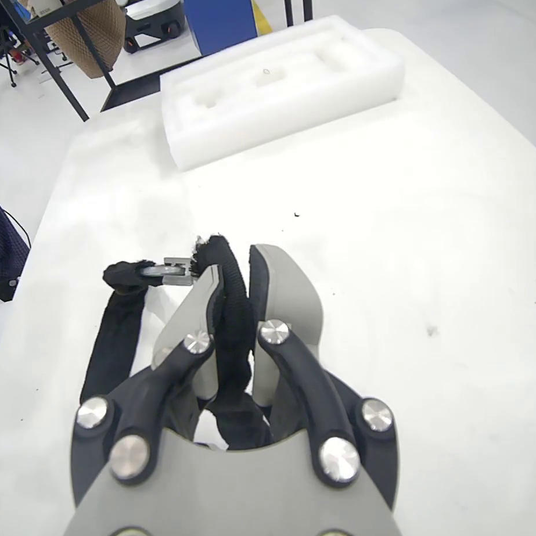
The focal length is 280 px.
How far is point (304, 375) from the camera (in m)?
0.072
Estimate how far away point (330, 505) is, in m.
0.050
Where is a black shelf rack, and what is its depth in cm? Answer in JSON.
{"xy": [127, 87], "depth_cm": 110.3}
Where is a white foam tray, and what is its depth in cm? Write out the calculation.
Position in the image: (269, 87)
Edges: (164, 123), (384, 49)
Size in pixels = √((384 - 164)² + (123 - 49)²) = 232 px
True size ≈ 29.9 cm
Distance from the camera = focal length · true size / size in pixels = 280 · 29.9 / 232 = 36.1 cm
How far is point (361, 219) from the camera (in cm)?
26.0
